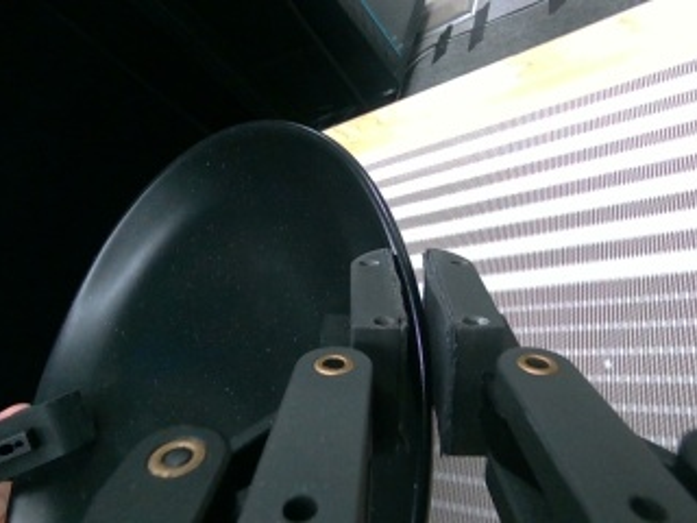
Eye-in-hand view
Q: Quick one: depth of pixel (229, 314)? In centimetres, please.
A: It's 19.0cm away.
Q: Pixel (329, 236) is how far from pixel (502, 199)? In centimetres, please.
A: The distance is about 17.4cm.
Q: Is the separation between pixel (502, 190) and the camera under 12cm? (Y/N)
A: N
